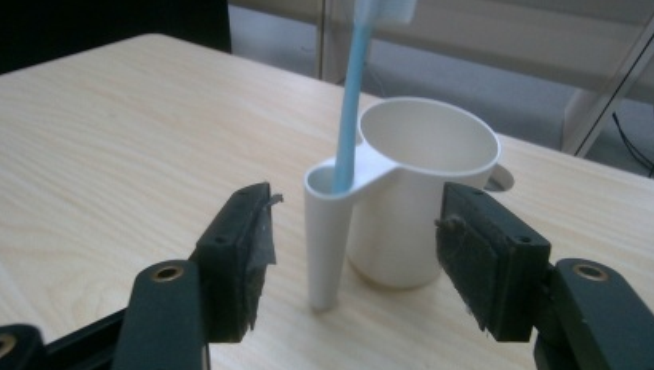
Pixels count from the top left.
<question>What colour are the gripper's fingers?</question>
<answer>The gripper's fingers are black.</answer>
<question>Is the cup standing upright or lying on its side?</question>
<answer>The cup is standing upright.</answer>
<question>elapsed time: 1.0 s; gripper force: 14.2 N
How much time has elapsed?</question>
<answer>The elapsed time is 1.0 s.</answer>
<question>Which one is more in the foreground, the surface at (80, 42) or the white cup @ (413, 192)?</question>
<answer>the white cup @ (413, 192)</answer>
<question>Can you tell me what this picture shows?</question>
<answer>Two black gripper fingers are positioned around a white cup with an attached narrow holder containing a blue toothbrush, all on a light wooden table.</answer>
